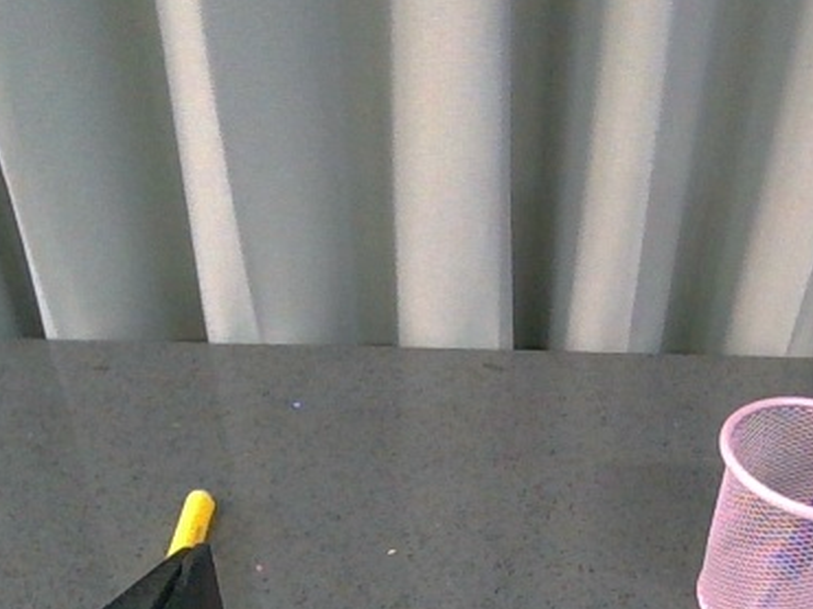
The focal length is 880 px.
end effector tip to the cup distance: 11.9 in
